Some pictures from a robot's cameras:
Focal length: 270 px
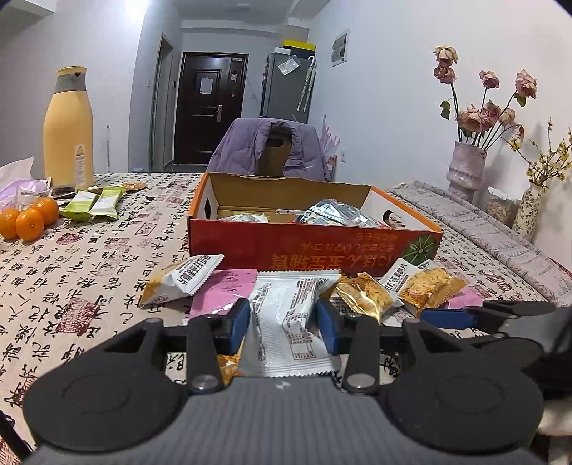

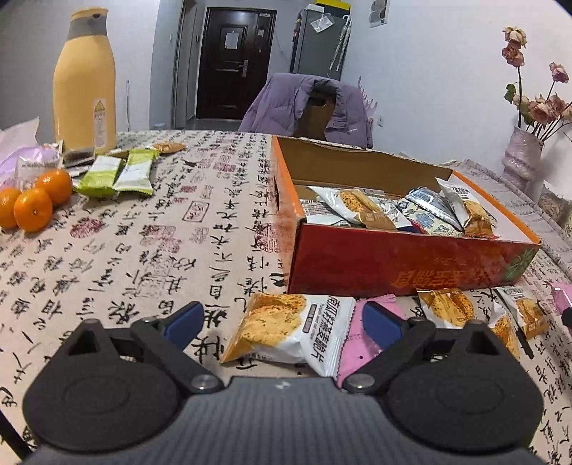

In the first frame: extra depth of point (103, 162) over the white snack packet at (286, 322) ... 2.138 m
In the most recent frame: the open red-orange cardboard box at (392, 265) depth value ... 0.192 m
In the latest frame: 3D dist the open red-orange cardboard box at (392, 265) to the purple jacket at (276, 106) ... 1.077 m
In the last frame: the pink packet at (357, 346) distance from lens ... 0.150 m
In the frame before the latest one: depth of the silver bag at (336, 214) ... 0.363 m
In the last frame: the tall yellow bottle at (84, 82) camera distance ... 0.311 m
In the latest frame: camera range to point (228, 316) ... 0.182 m
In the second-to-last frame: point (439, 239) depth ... 0.324 m
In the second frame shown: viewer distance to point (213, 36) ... 3.421 m
